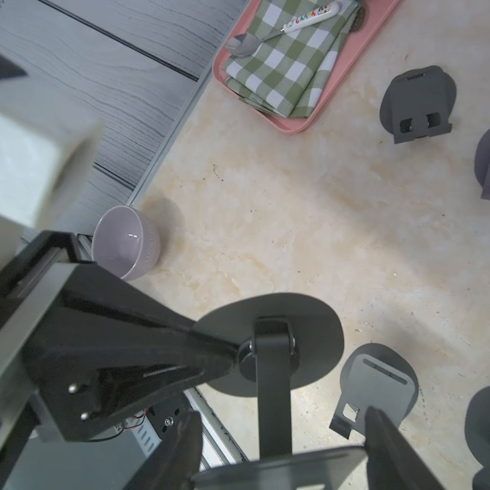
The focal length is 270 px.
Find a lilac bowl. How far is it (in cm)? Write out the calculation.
Pixel: (126, 243)
Endpoints: (97, 224), (157, 261)
Span in the image = sqrt((157 - 97)**2 + (261 - 224)**2) = 70 px
Actual span ~ 11.5 cm
Distance from the camera = focal length * actual span / span in the image = 270 * 11.5 / 70 = 44.4 cm
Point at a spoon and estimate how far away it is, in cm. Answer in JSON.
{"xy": [241, 45], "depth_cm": 42.4}
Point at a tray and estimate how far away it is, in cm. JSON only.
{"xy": [280, 126], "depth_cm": 40.6}
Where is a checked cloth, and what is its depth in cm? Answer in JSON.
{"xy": [280, 55], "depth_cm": 40.5}
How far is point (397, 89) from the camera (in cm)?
32.9
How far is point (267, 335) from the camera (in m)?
0.12
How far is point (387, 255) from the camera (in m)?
0.33
